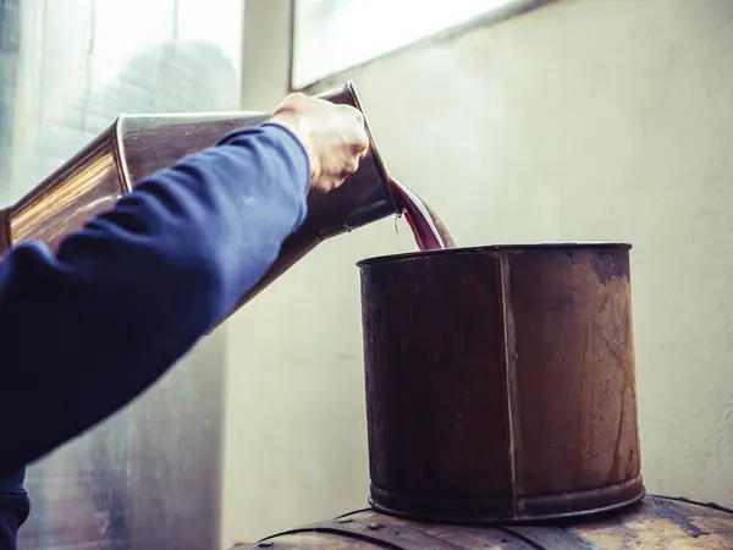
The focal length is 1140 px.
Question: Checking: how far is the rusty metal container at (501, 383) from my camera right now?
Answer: Close to 116 cm.

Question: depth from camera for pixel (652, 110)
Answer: Depth: 145 cm.

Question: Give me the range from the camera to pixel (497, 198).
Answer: Estimated at 162 cm.

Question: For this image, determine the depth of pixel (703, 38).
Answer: The camera is 142 cm from pixel (703, 38).

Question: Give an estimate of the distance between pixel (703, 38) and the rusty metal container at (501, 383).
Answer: I get 56 cm.

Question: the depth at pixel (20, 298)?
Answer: Maybe 78 cm.

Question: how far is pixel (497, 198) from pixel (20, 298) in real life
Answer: It comes to 95 cm.

